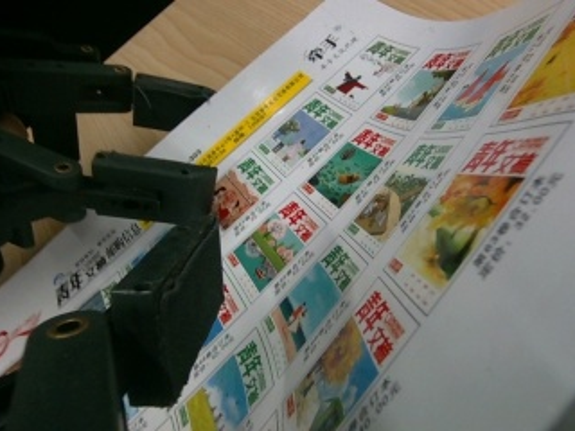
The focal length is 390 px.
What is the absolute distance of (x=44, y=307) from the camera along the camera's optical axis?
17.2 cm

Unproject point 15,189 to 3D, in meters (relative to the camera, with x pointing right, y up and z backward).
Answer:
(-0.081, 0.008, -0.123)

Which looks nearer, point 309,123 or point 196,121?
point 309,123

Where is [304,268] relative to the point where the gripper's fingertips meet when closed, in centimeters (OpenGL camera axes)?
(-1.2, -1.0, -1.0)

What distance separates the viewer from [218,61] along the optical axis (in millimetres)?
241

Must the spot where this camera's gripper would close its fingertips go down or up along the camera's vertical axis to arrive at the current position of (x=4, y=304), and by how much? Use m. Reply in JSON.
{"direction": "down", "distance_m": 0.034}

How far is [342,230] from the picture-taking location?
12.2 cm

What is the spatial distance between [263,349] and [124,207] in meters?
0.068

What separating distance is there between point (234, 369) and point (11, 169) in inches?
3.64

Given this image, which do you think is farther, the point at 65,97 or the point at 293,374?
the point at 65,97

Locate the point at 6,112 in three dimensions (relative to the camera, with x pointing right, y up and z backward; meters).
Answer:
(-0.115, 0.043, -0.169)

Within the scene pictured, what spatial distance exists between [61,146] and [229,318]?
12.4 centimetres

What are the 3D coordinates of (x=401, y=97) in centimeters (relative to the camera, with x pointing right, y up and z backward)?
(4.1, 4.3, -13.8)

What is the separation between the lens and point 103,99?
18.2 centimetres

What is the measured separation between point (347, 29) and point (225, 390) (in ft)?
0.476

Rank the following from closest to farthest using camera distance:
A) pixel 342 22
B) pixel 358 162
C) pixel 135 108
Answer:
pixel 358 162 → pixel 342 22 → pixel 135 108

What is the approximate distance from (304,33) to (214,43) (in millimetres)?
102

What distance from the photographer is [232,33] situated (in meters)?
0.251

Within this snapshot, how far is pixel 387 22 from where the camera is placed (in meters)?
0.156

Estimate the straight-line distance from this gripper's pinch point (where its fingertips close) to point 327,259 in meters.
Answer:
0.011

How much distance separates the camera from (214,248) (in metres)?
0.092

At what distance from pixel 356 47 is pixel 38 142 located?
5.77 inches

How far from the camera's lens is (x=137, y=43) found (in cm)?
30.9

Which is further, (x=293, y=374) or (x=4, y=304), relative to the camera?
(x=4, y=304)

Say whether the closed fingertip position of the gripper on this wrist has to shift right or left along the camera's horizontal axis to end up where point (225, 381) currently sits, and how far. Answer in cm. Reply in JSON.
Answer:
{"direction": "left", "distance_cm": 3.5}

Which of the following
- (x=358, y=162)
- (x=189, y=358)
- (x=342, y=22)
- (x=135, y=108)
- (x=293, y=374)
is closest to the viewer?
(x=189, y=358)

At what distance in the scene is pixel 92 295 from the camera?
0.533 feet
